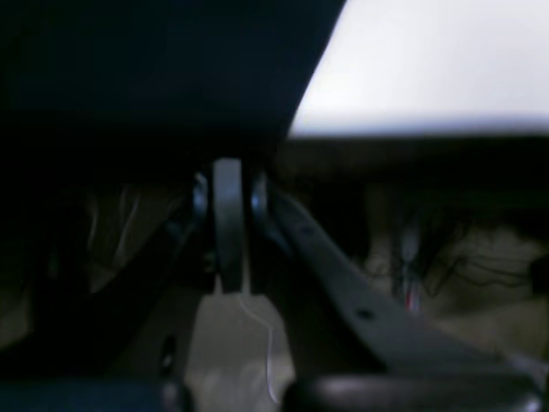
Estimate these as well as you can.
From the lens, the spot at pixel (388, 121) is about 0.167 metres away.
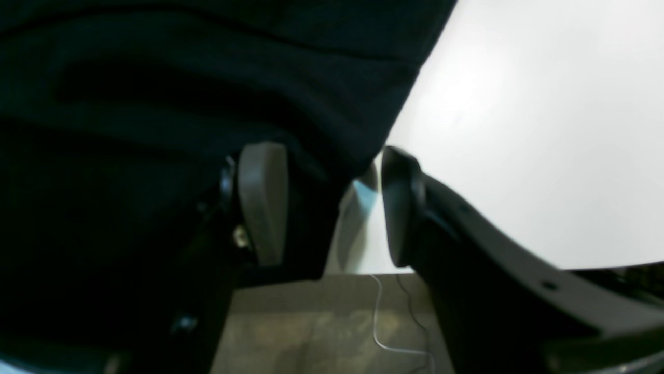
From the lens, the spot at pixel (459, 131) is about 0.120 metres away.
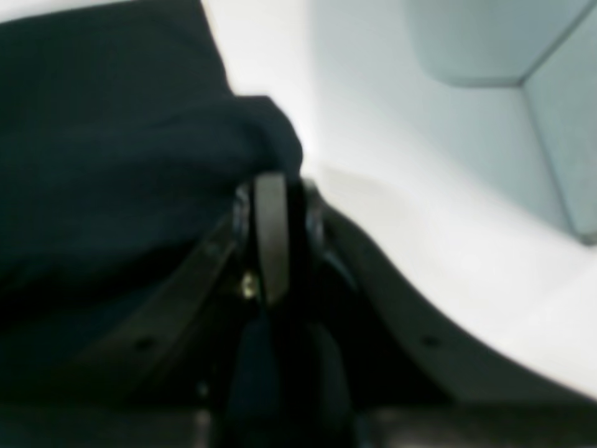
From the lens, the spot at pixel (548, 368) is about 0.155 metres away.
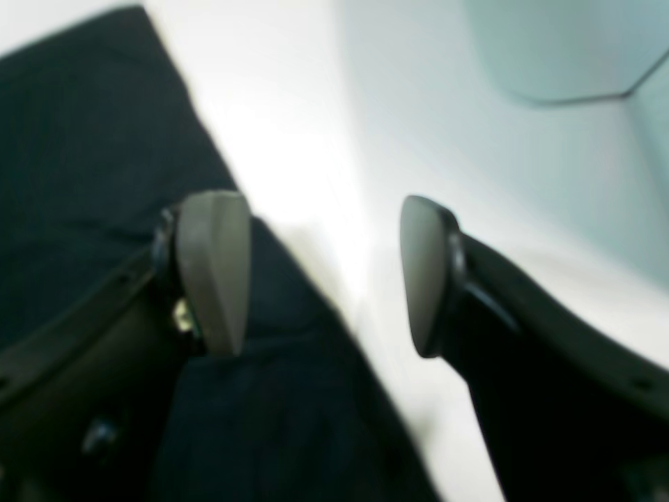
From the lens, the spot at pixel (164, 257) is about 0.081 metres away.
